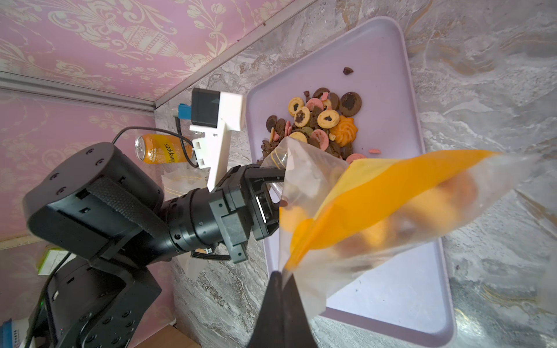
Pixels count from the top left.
Between the spot at column 324, row 80 and the spot at column 278, row 335, the object deeper in the scene is the spot at column 324, row 80.
The spot at column 335, row 115 appears at a camera distance of 272 millimetres.
The depth gap between the spot at column 418, row 148 and the farther spot at column 358, row 142 is 40 millimetres.
